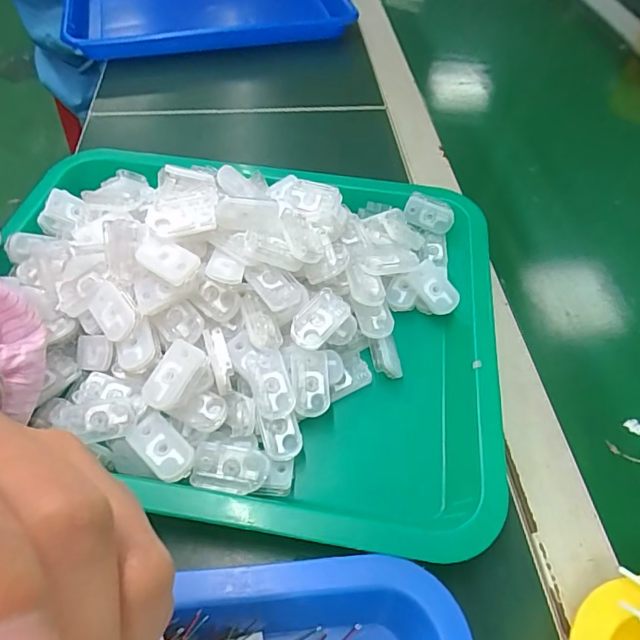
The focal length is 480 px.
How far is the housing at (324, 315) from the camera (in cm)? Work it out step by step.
Edges: (341, 297), (296, 344)
True size: about 3.8 cm
Apparent size = sqrt((341 - 296)^2 + (344 - 297)^2) = 65 px
Depth = focal length * true size / apparent size = 480 * 3.8 / 65 = 28.1 cm
